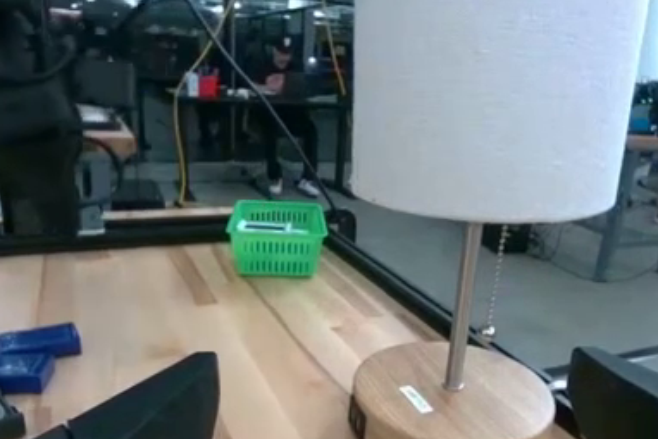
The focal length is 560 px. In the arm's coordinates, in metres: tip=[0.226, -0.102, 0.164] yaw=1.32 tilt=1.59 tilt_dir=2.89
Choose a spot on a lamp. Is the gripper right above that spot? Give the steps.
Lamp: at (498, 59)
Going straight down, the gripper lands: below the image
Offset right in the image ≈ 0.051 m
Offset up in the image ≈ 0.174 m
Image right, in the arm's axes = (cos(yaw), sin(yaw)) = (cos(1.32), sin(1.32)) = (0.248, 0.969)
Image up, in the arm's axes = (-sin(yaw), cos(yaw)) = (-0.969, 0.248)
Move = offset right · image right + offset up · image up = 0.051 · (0.248, 0.969) + 0.174 · (-0.969, 0.248) = (-0.156, 0.093) m
Goal = tip + move = (0.226, -0.102) + (-0.156, 0.093) = (0.070, -0.009) m
Distance to move = √((-0.156)² + 0.093²) = 0.182 m
Lined up (within 0.02 m)? 0.182 ≥ 0.02, so no
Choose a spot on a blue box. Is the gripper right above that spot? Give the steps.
Blue box: at (19, 372)
Going straight down, the gripper lands: below the image
Offset right in the image ≈ -0.243 m
Offset up in the image ≈ 0.258 m
Image right, in the arm's axes = (cos(yaw), sin(yaw)) = (cos(1.32), sin(1.32)) = (0.248, 0.969)
Image up, in the arm's axes = (-sin(yaw), cos(yaw)) = (-0.969, 0.248)
Move = offset right · image right + offset up · image up = -0.243 · (0.248, 0.969) + 0.258 · (-0.969, 0.248) = (-0.310, -0.171) m
Goal = tip + move = (0.226, -0.102) + (-0.310, -0.171) = (-0.084, -0.273) m
Distance to move = √((-0.310)² + (-0.171)²) = 0.354 m
Lined up (within 0.02 m)? 0.354 ≥ 0.02, so no
